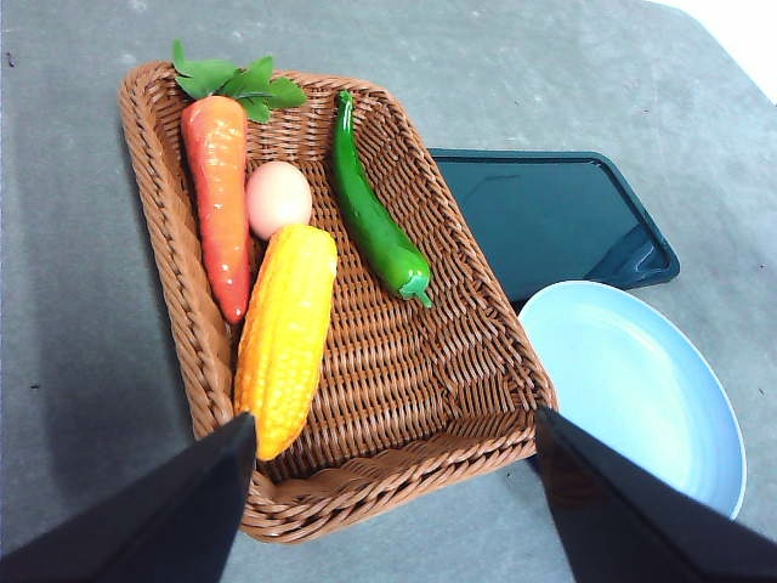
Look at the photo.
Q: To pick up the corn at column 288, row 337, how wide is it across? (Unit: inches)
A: About 1.7 in, judging by the image.
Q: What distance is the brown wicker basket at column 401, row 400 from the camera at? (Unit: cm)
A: Estimated at 35.0 cm.
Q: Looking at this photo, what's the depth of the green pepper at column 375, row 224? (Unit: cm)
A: Its depth is about 38.7 cm.
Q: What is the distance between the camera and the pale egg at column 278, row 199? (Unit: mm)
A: About 350 mm from the camera.
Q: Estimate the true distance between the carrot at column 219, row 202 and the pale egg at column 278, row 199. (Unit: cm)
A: I get 3.7 cm.
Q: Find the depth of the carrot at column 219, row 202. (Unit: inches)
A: Its depth is about 13.1 in.
